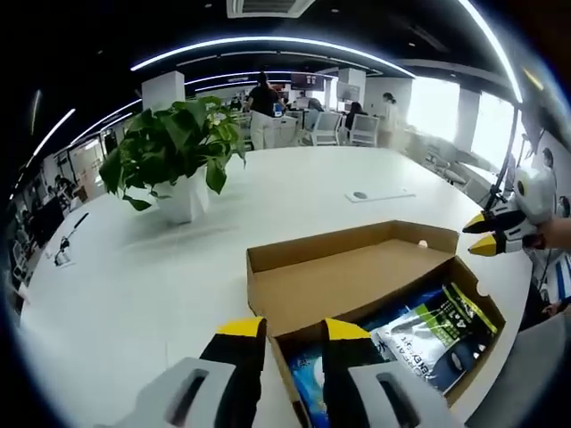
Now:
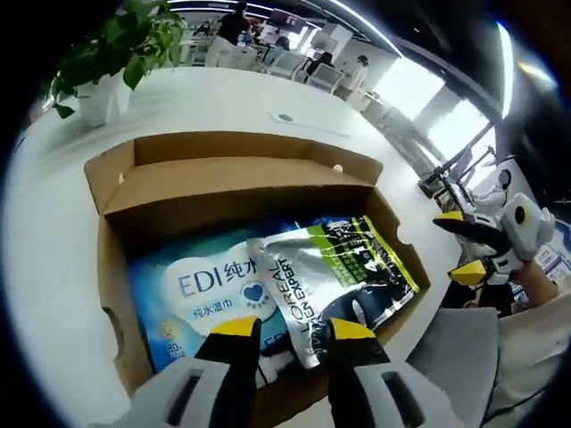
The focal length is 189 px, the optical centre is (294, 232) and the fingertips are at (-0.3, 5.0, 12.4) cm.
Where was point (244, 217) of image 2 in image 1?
[373, 313]
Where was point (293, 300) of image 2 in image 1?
[414, 364]
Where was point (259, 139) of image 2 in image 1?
[353, 234]
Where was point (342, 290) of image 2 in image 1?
[444, 348]
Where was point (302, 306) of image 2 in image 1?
[420, 367]
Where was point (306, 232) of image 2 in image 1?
[415, 313]
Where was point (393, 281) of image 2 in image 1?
[478, 329]
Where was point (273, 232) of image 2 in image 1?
[392, 318]
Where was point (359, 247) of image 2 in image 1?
[451, 311]
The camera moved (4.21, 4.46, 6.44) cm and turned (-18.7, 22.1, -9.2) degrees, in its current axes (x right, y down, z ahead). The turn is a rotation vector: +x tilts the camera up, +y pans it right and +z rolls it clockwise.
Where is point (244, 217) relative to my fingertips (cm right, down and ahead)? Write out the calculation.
Match in image 1: (373, 313)
Lens distortion: too large to triangulate
Depth by eye ≈ 16.4 cm
Right of the camera = (x - centre x) · depth / focal length = (244 - 294) · 16.4 / 189 = -4.3 cm
Down from the camera = (y - centre y) · depth / focal length = (217 - 232) · 16.4 / 189 = -1.3 cm
Offset = (right, down, depth) - fingertips = (-4.3, -1.3, 16.4) - (-0.3, 5.0, 12.4) = (-4.0, -6.3, 4.0) cm
Between the fingers? no
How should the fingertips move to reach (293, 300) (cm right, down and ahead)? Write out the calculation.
Match in image 1: (414, 364)
Lens distortion: too large to triangulate
Depth by eye ≈ 13.7 cm
Right of the camera ≈ 0.0 cm
Down from the camera ≈ 5.2 cm
Offset = (right, down, depth) - fingertips = (0.0, 5.2, 13.7) - (-0.3, 5.0, 12.4) = (0.3, 0.2, 1.3) cm
Between the fingers? maybe
